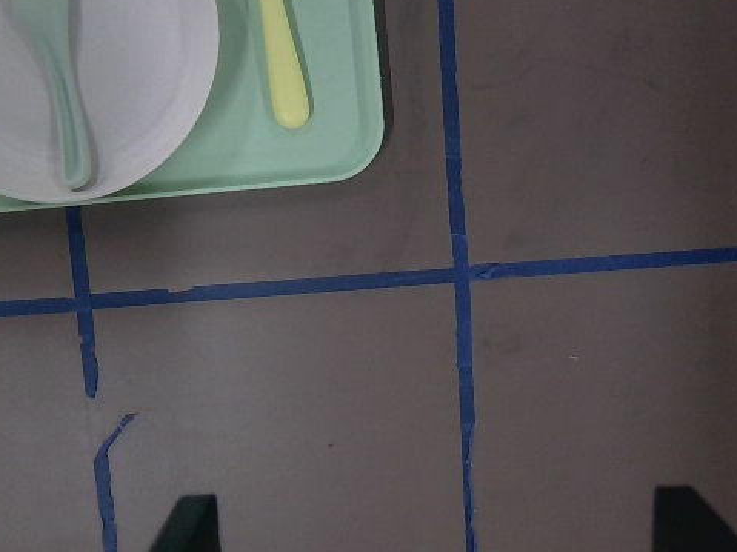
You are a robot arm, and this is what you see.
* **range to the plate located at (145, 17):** 43 cm
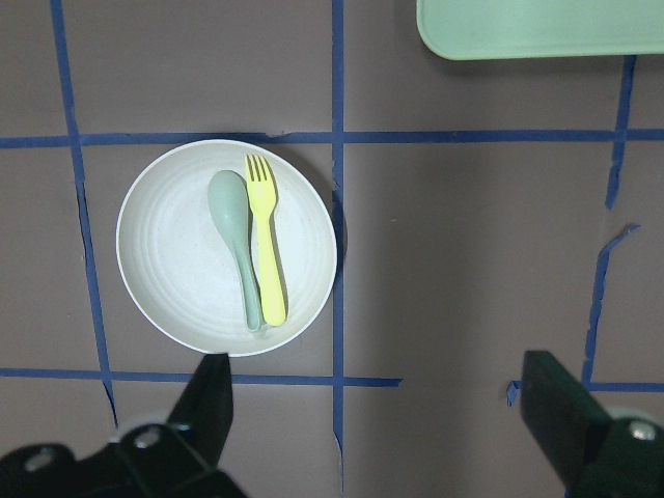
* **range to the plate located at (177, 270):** 46 cm
